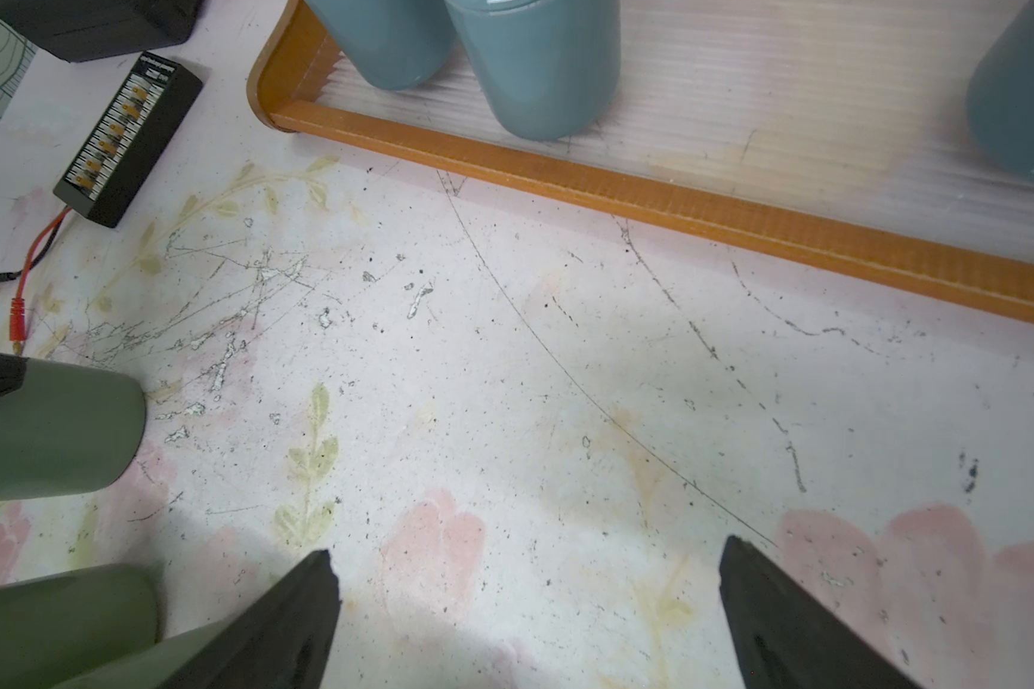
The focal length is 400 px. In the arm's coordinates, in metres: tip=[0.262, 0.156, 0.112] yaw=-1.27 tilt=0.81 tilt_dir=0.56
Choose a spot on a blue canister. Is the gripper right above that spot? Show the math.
Blue canister: pixel (540, 39)
Going straight down, the gripper lands at: (582, 526)
Gap right in the image ≈ 0.000 m
Gap up in the image ≈ 0.177 m
Image right, in the arm's axes = (cos(yaw), sin(yaw)) = (cos(-1.27), sin(-1.27)) = (0.296, -0.955)
Image up, in the arm's axes = (-sin(yaw), cos(yaw)) = (0.955, 0.296)
Move = gap right × image right + gap up × image up = 0.000 × (0.296, -0.955) + 0.177 × (0.955, 0.296) = (0.169, 0.052) m
Goal = tip + move = (0.262, 0.156) + (0.169, 0.052) = (0.431, 0.208) m
Length of the move = √(0.169² + 0.052²) = 0.177 m
Lined up (within 0.02 m)? 0.177 ≥ 0.02, so no
